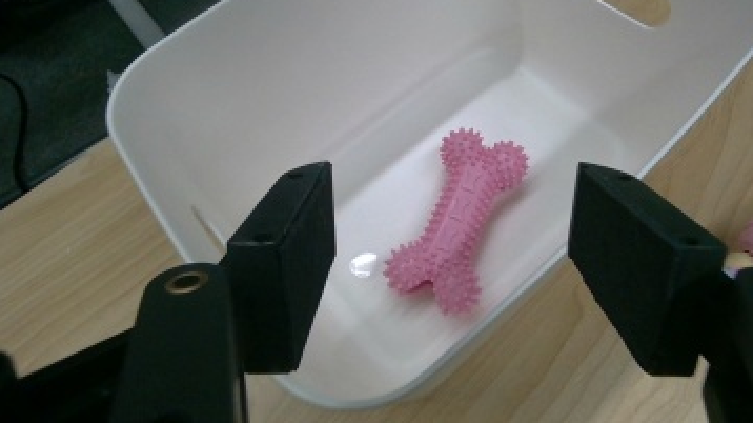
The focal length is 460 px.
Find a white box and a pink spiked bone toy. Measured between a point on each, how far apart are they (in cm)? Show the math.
White box: pixel (415, 32), depth ≈ 31.4 cm
Pink spiked bone toy: pixel (486, 169), depth ≈ 28.5 cm
Gap across the image ≈ 10.4 cm
Depth gap = 31.4 - 28.5 = 2.9 cm
Total distance = sqrt(gap across the image^2 + depth gap^2) = sqrt(10.4^2 + 2.9^2) = 10.8 cm
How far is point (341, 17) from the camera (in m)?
0.268
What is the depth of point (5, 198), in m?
1.095
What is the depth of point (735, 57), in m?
0.215
